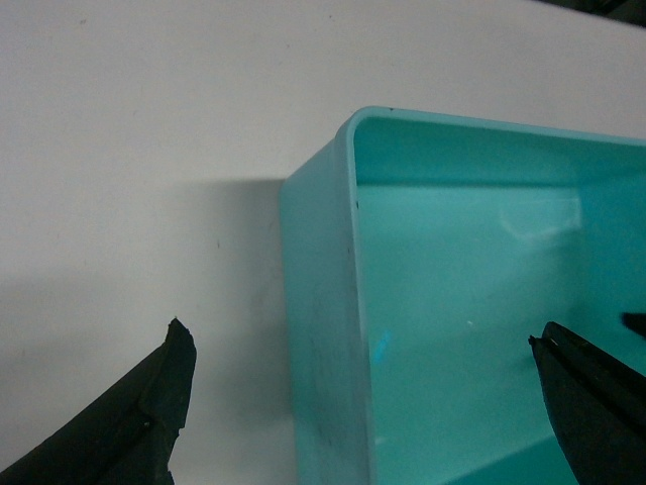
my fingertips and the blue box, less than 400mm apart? yes
